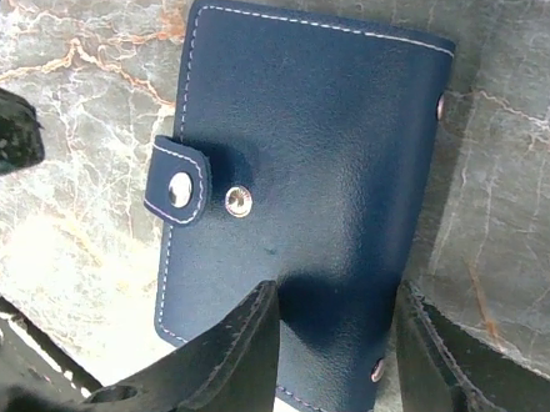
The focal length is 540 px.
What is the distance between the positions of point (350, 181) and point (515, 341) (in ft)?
0.199

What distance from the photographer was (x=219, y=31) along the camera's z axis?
152 mm

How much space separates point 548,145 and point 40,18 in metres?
0.187

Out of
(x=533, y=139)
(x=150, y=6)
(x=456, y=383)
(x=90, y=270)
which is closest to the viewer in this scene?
(x=456, y=383)

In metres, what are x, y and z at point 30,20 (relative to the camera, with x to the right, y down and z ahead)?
(-0.091, -0.070, 0.220)

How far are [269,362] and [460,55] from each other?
0.091 metres

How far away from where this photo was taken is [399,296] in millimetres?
127

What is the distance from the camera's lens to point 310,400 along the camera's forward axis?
5.89 inches

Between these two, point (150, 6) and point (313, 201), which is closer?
point (313, 201)

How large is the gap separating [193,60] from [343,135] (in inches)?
2.01

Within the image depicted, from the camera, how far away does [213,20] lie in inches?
6.03

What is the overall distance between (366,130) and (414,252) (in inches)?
1.52

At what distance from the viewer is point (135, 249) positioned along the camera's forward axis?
0.202 m

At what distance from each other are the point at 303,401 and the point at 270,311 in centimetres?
4.4

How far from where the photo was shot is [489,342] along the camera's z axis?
13.8 centimetres

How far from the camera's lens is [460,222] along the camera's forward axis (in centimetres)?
14.0

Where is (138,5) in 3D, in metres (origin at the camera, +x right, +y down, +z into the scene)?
(-0.045, -0.067, 0.192)

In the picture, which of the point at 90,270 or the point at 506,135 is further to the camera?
the point at 90,270

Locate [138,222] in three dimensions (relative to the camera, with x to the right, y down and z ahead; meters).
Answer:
(-0.048, 0.006, 0.200)

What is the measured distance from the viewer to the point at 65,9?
21.0 centimetres

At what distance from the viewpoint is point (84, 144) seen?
0.692ft

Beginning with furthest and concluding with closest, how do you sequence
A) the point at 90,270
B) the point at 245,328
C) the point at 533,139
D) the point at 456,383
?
1. the point at 90,270
2. the point at 533,139
3. the point at 245,328
4. the point at 456,383

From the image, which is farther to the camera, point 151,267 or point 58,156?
point 58,156
